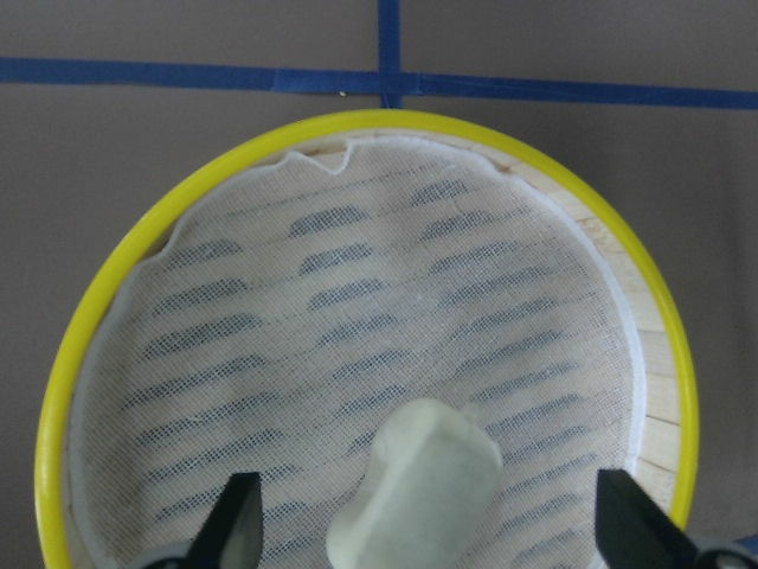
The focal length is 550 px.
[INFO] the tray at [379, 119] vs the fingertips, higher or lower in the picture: higher
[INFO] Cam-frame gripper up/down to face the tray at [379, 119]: up
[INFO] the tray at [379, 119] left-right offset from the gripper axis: 1.3cm left
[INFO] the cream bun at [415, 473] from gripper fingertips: 4.5cm
